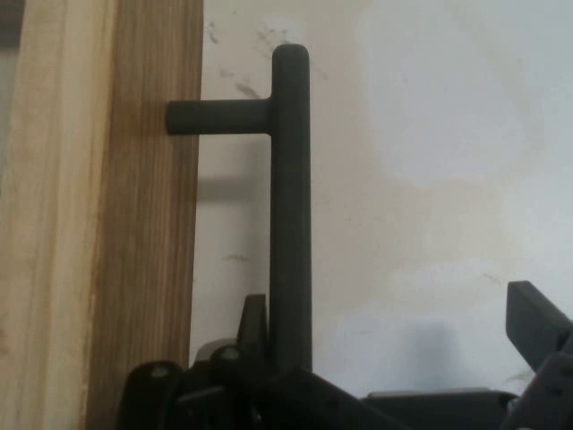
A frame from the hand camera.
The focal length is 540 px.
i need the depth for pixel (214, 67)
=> Approximately 287 millimetres.
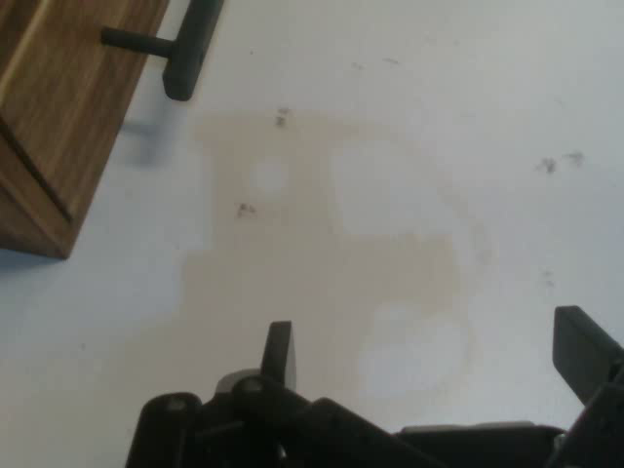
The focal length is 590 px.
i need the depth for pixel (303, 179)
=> Approximately 374 millimetres.
